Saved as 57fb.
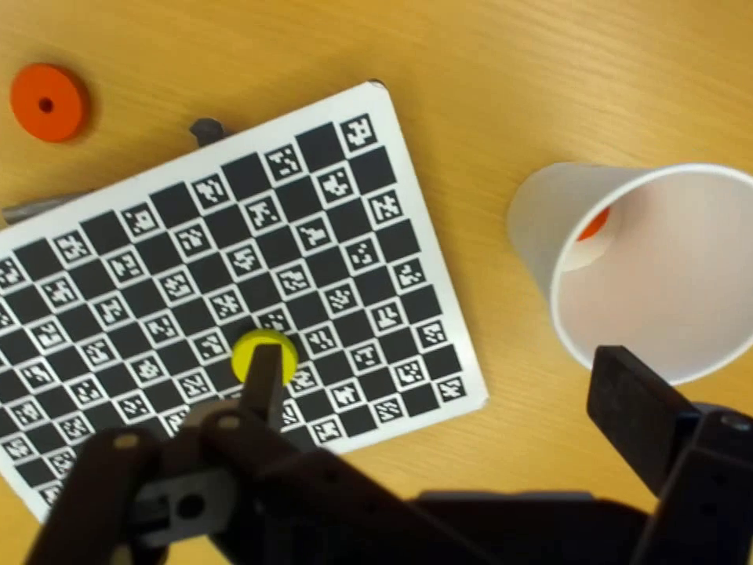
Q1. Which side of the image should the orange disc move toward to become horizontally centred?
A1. Right

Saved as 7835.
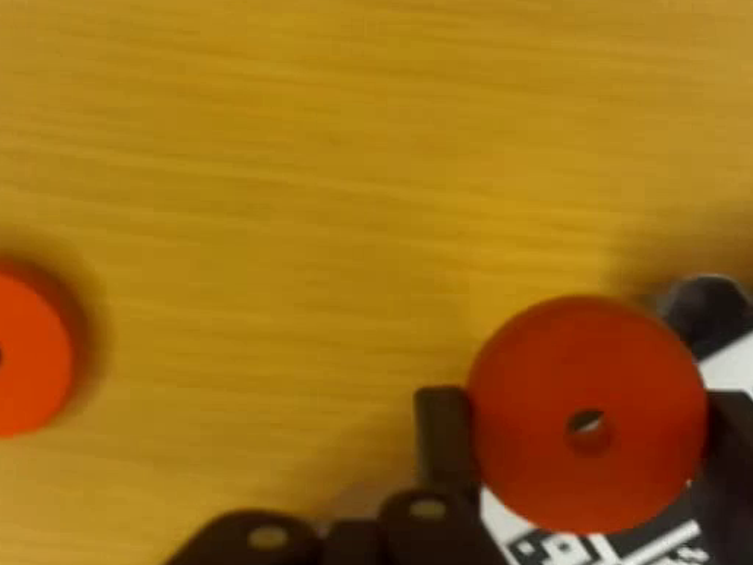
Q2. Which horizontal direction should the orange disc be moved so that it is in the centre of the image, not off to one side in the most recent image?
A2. Left

